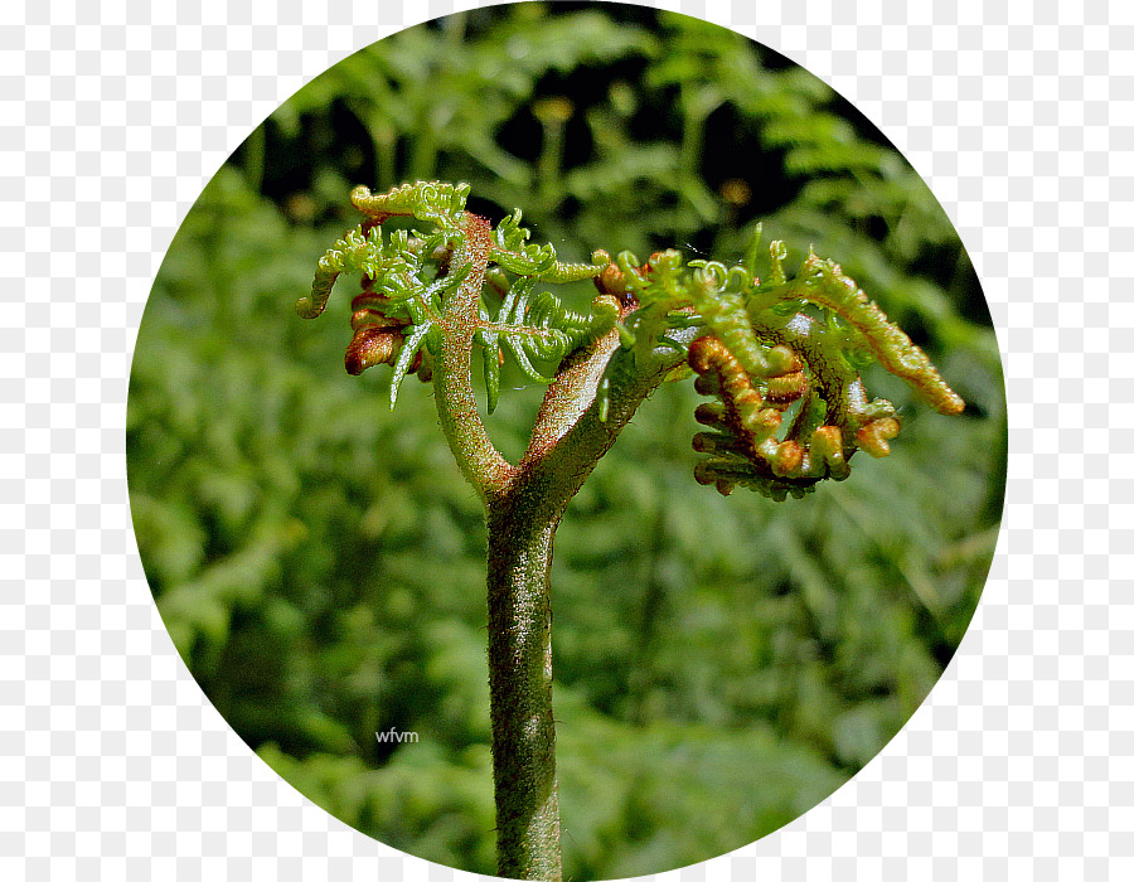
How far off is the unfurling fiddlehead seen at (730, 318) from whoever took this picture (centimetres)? Around 15.3 cm
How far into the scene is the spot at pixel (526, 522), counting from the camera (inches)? Around 6.3 in
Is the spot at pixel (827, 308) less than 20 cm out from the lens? Yes
